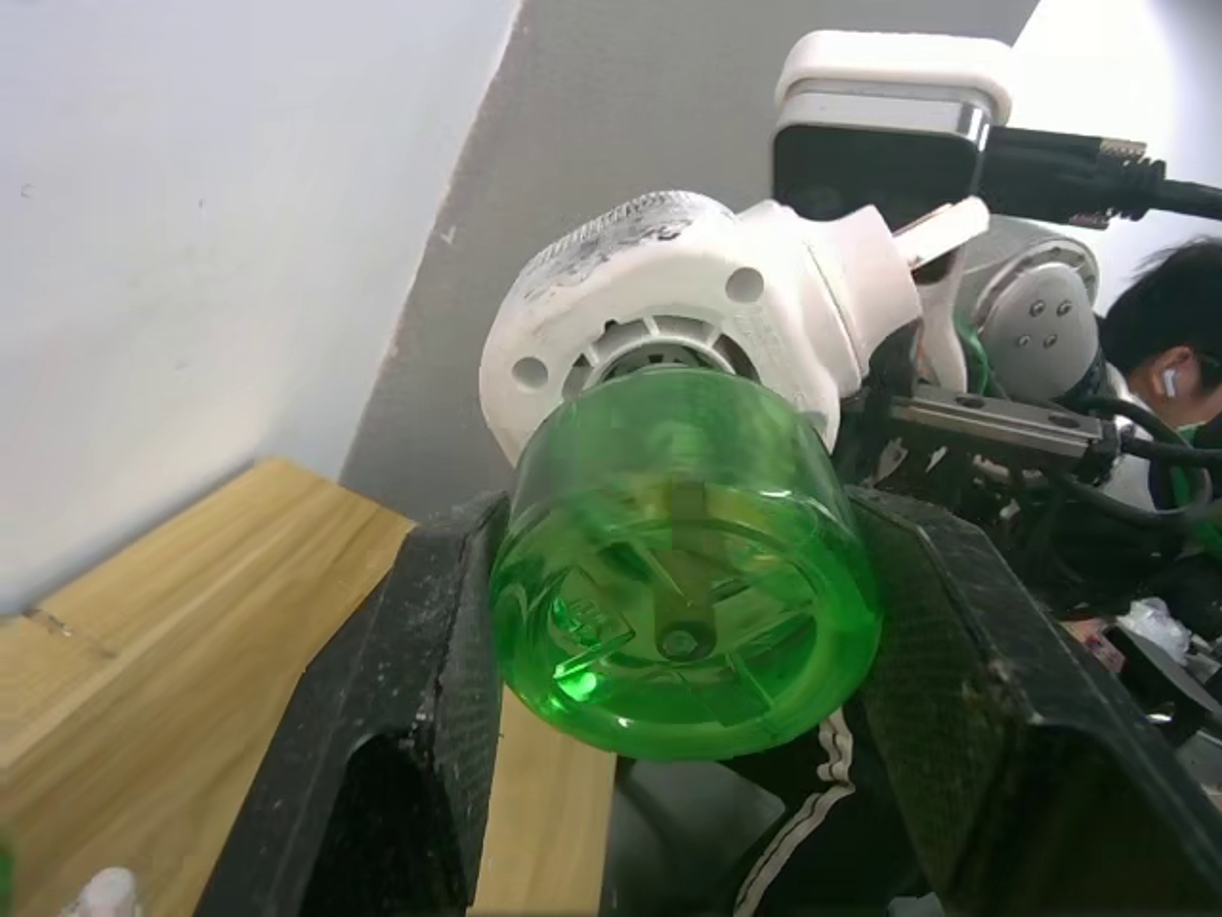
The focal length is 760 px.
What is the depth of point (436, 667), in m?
0.063
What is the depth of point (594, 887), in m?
0.345
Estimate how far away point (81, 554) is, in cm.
38.0
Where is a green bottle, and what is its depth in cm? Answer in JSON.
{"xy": [684, 612], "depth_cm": 8.4}
